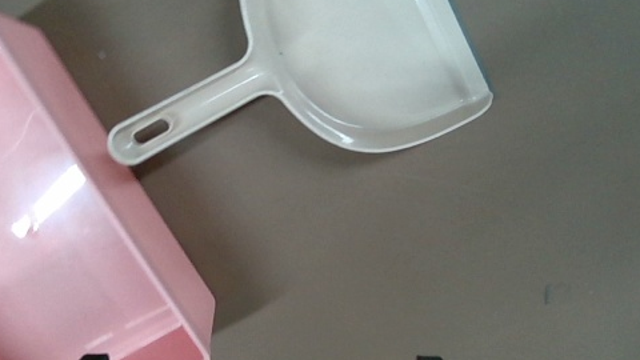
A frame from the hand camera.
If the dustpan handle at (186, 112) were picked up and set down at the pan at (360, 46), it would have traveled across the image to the right.
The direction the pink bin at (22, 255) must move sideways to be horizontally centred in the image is right.
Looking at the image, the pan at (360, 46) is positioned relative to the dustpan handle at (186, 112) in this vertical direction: up.
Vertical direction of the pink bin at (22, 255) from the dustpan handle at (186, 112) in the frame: down
